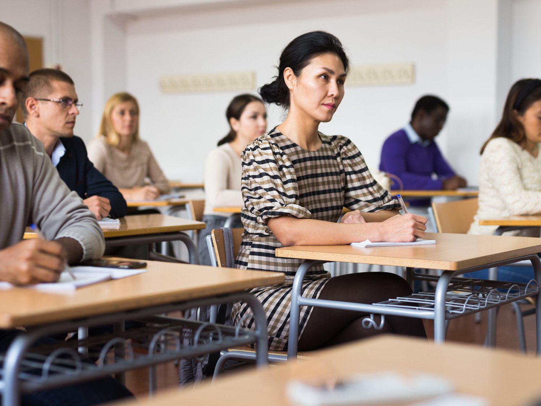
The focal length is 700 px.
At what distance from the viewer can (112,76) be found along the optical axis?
25.5ft

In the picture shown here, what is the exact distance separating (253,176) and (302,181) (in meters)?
0.20

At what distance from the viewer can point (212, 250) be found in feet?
6.81

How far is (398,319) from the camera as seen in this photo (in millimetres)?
1952

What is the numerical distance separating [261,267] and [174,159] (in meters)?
5.64

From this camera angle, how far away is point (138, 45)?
781 cm

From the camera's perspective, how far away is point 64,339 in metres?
2.36

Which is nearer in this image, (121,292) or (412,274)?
(121,292)

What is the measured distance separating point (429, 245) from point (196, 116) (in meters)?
5.67

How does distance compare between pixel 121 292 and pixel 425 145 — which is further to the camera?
pixel 425 145

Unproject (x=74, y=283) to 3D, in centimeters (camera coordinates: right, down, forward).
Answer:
(-36, 15, 127)

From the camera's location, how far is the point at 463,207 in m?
3.32

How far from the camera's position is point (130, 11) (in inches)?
294

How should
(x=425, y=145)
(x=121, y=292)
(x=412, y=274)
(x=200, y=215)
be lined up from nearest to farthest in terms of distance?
(x=121, y=292)
(x=412, y=274)
(x=200, y=215)
(x=425, y=145)

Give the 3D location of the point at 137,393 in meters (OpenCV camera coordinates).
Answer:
(-0.53, 0.76, 2.81)

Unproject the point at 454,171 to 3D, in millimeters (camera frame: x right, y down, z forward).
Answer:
(1539, -265, 5907)

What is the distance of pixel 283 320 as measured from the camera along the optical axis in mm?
2014

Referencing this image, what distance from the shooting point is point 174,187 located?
650 cm

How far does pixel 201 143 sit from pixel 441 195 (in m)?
3.28

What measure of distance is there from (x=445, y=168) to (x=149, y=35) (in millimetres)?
3784

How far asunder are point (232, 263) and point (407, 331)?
563mm

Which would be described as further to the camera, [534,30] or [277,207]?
[534,30]

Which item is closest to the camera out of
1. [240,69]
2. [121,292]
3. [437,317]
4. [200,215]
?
[121,292]
